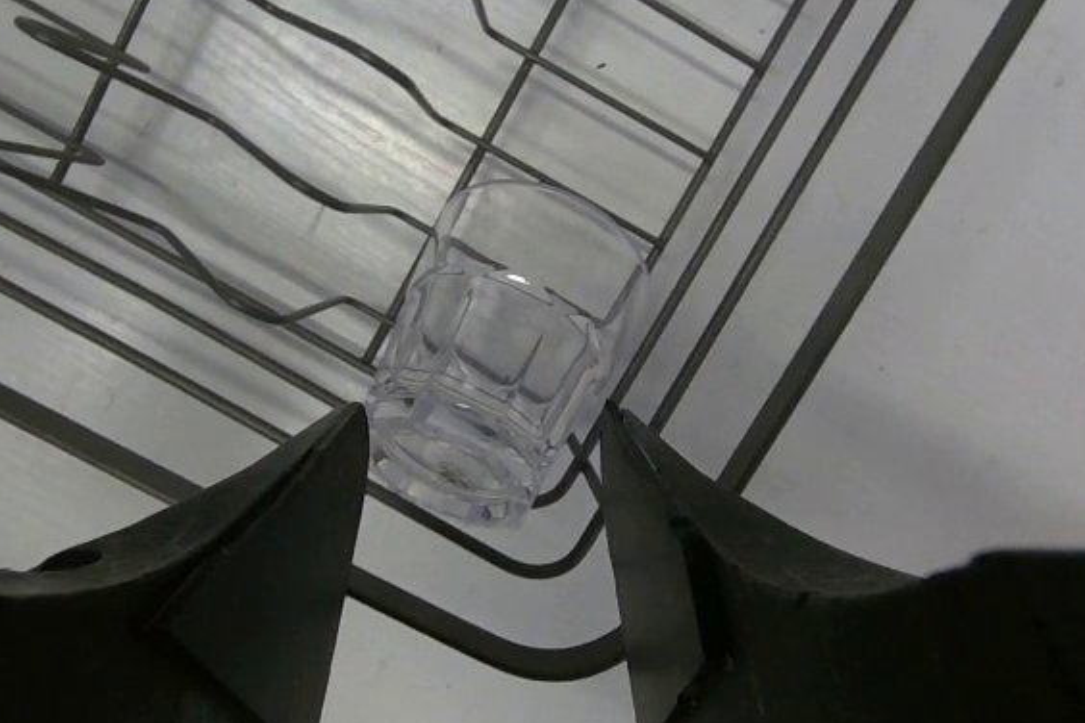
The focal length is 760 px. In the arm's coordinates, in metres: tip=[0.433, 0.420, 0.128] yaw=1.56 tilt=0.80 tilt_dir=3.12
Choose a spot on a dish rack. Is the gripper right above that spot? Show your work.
Dish rack: at (156, 199)
Spot straight below the gripper: (495, 361)
Error right in the picture ≈ -0.112 m
Error up in the picture ≈ 0.055 m
Picture right, in the arm's axes = (cos(yaw), sin(yaw)) = (cos(1.56), sin(1.56)) = (0.011, 1.000)
Picture up, in the arm's axes = (-sin(yaw), cos(yaw)) = (-1.000, 0.011)
Move = error right × picture right + error up × picture up = -0.112 × (0.011, 1.000) + 0.055 × (-1.000, 0.011) = (-0.056, -0.111) m
New position = tip + move = (0.433, 0.420) + (-0.056, -0.111) = (0.377, 0.309) m
Length of the move = √((-0.056)² + (-0.111)²) = 0.124 m
Lined up (within 0.02 m)? 0.124 ≥ 0.02, so no
